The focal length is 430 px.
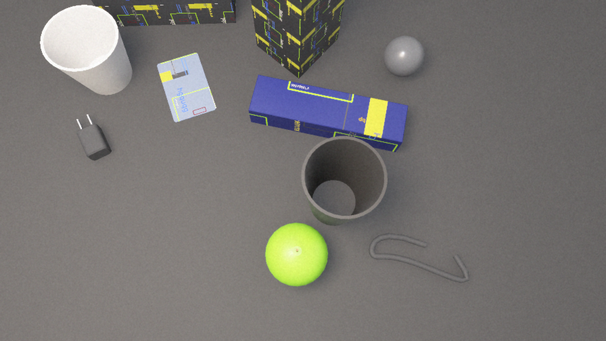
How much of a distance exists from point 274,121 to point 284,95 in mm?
33

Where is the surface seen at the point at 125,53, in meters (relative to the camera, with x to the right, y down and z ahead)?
(-0.211, -0.139, 0.515)

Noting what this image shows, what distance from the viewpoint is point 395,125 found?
0.504m

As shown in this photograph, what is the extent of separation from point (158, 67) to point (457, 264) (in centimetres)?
43.7

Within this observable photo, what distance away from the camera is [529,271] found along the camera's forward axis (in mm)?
495

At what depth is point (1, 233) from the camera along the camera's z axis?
1.614ft

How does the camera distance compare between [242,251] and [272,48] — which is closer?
[242,251]

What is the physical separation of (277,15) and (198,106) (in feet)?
0.507

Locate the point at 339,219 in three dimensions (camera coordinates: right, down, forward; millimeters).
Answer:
(34, 46, 406)

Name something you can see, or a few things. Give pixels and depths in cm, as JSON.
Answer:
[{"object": "box", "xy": [327, 112], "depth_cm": 50.7}, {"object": "cup", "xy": [343, 179], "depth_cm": 50.9}, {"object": "plug", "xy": [93, 141], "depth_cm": 50.4}]

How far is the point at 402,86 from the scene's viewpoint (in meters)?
0.559

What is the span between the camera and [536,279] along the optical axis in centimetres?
49.3

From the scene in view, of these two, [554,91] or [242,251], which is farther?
[554,91]

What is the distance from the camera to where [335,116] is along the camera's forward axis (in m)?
0.506

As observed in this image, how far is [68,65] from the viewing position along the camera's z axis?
0.512 meters

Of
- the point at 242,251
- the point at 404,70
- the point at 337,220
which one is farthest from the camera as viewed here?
the point at 404,70

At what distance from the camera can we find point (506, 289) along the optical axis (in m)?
0.489

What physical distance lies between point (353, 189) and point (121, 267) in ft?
0.906
